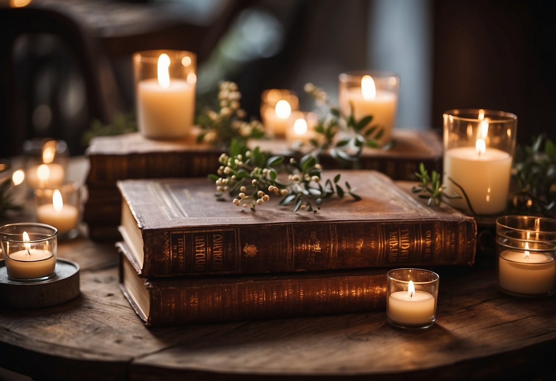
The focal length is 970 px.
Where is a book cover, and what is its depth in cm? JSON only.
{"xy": [288, 234], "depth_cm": 80.1}
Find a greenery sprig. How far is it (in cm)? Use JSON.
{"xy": [268, 183], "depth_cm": 87.6}
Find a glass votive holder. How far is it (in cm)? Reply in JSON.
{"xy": [478, 159], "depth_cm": 88.9}
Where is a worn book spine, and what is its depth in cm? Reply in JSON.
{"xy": [309, 247], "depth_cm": 80.4}
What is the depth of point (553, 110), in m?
1.252
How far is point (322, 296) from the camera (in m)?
0.811
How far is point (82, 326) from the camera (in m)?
0.788
